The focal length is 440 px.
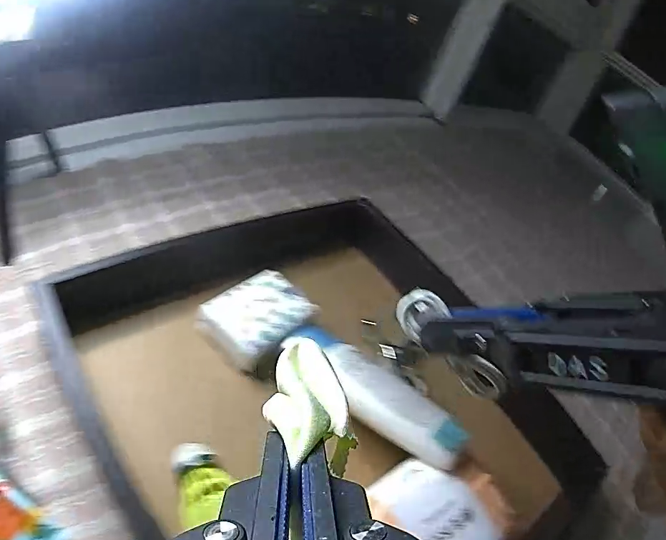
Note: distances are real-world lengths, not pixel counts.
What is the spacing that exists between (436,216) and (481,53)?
1.731ft

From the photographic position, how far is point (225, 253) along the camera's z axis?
35.6 centimetres

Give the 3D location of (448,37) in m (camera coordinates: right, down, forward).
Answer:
(0.245, -0.491, 0.808)

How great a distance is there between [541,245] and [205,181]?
497 mm

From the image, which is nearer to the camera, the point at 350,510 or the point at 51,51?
the point at 350,510

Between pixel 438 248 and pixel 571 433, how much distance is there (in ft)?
0.870

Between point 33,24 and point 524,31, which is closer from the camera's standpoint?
point 33,24

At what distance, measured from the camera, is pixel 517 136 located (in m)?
1.044

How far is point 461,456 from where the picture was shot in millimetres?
261

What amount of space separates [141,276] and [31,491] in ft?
0.573

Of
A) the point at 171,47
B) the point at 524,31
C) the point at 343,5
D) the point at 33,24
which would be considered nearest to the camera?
the point at 33,24

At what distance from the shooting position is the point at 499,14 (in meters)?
0.783

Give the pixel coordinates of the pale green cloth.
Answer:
(307, 399)

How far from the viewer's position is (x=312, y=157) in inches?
22.50

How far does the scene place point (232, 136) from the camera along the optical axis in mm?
552

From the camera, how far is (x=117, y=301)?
0.991 ft

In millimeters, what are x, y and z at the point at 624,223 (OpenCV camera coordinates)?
(737, -140, 938)

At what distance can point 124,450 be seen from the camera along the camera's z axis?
9.20 inches
